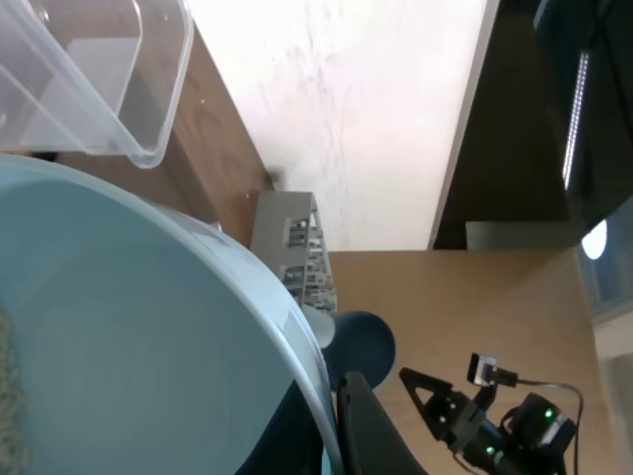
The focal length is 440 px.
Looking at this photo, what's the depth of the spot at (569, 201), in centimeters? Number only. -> 126.2
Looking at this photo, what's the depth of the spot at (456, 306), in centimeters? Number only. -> 120.1
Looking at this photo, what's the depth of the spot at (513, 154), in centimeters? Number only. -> 104.8
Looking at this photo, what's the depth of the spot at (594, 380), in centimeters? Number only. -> 108.3
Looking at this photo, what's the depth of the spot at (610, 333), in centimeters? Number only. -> 219.6
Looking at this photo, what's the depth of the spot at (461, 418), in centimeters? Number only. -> 55.8
